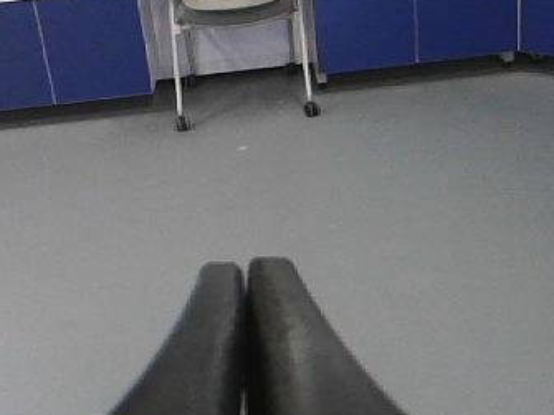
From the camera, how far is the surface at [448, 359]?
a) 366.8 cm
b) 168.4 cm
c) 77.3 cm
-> b
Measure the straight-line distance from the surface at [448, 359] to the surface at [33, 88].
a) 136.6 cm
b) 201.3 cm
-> b
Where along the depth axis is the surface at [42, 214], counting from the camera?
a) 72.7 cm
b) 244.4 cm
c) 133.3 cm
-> b
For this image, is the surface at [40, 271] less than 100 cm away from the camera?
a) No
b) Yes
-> a
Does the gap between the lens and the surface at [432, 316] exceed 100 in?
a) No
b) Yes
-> a
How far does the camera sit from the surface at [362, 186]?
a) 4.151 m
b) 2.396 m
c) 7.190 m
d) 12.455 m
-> b
